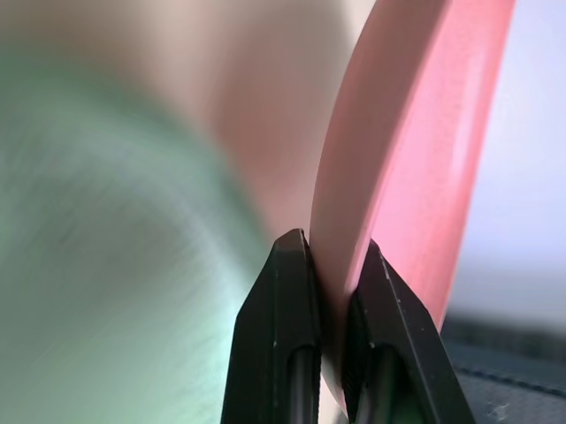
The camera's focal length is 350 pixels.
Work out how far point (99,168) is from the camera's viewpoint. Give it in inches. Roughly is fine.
4 in
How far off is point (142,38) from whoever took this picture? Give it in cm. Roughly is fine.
13 cm
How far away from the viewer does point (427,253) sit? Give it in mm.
198 mm
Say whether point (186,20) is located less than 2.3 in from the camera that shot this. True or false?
false
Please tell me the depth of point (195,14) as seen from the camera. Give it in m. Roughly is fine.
0.15 m
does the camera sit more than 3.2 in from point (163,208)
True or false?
true
